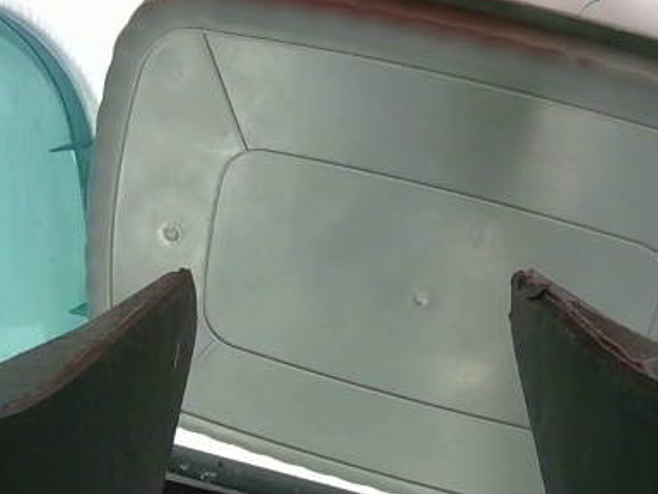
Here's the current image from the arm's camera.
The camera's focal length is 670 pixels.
Prompt: Along the camera's optical axis, how much farther is the point at (x=342, y=467) than the point at (x=270, y=24)? (Unit: cm)
Response: 7.6

Prompt: am i right that the point at (x=60, y=411) is further from camera than the point at (x=388, y=235)
Write 1 for yes and 0 for no.
Response: 0

Prompt: i need the depth for the grey tub seen at (x=464, y=226)
(Unit: cm)
Response: 28.0

Prompt: The point at (x=587, y=173) is how far from the camera? (Unit: cm)
Response: 26.0

Prompt: depth from camera for the point at (x=330, y=306)
(Unit: cm)
Response: 30.9

Prompt: Calculate the distance from the grey tub seen at (x=464, y=226) to the point at (x=60, y=411). (Unit: cm)
Response: 21.8

